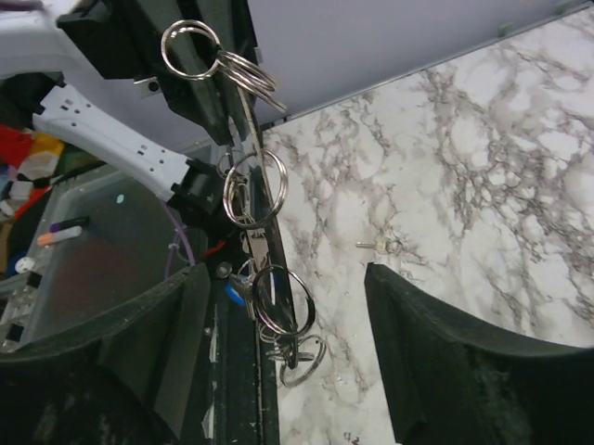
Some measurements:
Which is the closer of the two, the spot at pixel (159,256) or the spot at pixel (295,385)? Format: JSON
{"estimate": "spot at pixel (295,385)"}
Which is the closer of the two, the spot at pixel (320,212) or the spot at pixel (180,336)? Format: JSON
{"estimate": "spot at pixel (180,336)"}
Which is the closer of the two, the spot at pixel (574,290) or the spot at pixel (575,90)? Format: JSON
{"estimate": "spot at pixel (574,290)"}
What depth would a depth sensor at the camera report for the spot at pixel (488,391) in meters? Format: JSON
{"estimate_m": 0.052}
